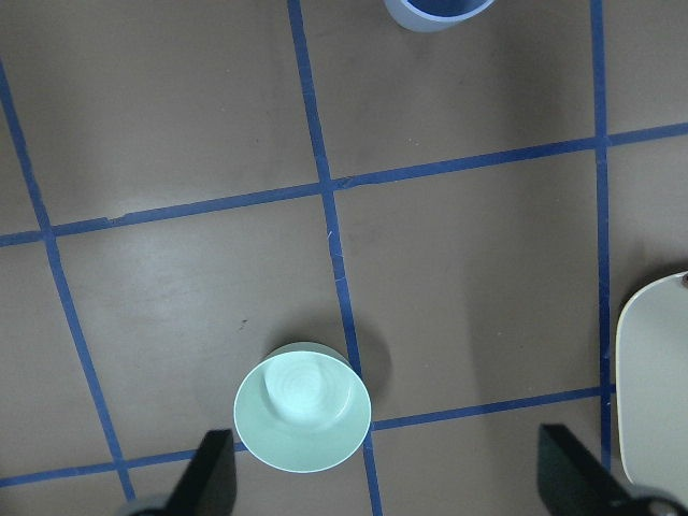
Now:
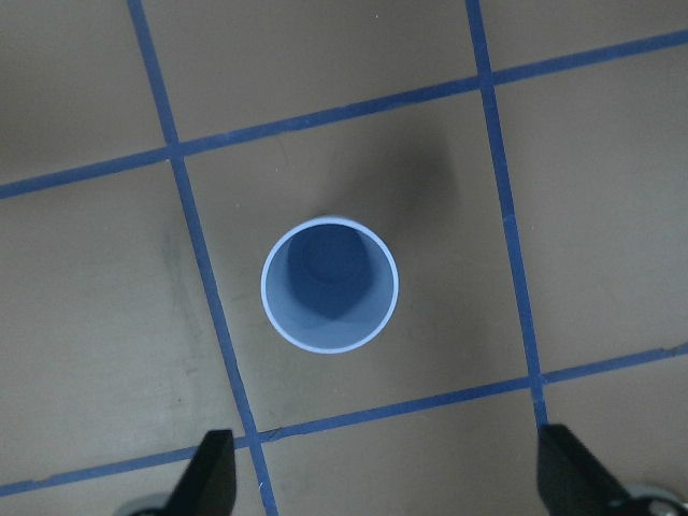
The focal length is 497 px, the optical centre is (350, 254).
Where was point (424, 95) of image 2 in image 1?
out of view
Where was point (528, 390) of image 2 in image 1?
[594, 151]
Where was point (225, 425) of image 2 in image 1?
[300, 167]
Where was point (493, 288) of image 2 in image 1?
[573, 40]
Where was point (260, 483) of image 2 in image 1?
[329, 231]
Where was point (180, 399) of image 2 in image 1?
[258, 139]
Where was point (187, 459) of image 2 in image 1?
[261, 203]
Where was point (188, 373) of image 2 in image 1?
[268, 112]
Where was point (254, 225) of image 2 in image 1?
out of view
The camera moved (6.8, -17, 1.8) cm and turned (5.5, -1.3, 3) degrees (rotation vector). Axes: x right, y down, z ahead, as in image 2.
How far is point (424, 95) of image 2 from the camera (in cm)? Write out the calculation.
In image 1: out of view, so can't triangulate
Depth by eye ≈ 36.7 cm
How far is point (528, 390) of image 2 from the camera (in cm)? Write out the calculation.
In image 1: (594, 151)
Lens distortion: small
With the camera's turn undone = (594, 151) rotated by (-5.5, 1.3, -3) degrees = (600, 186)
Shift in y = 186 - 390 = -204 px
Pixels from centre = 186 - 254 = -68 px
Depth = (focal length * move down - pixels from centre * move ahead) / shift = (497 * (-17) - (-68) * 1.8) / (-204) = (-8449 - (-122.4)) / (-204) = -8326.6 / (-204) = 40.8 cm
